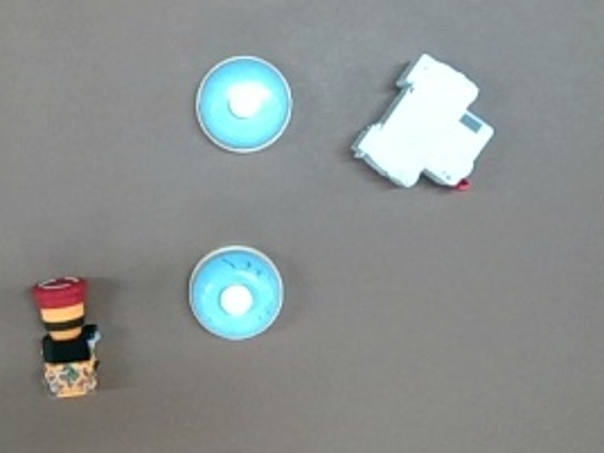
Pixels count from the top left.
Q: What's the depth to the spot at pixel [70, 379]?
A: The spot at pixel [70, 379] sits about 57.1 cm away.
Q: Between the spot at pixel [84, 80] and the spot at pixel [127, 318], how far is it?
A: About 16.8 cm apart.
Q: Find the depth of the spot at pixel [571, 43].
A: Depth: 61.2 cm.
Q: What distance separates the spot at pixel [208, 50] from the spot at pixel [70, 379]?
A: I get 24.1 cm.
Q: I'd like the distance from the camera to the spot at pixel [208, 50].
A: It's about 58.9 cm away.
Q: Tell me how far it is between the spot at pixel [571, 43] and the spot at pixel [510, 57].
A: My estimate is 4.1 cm.
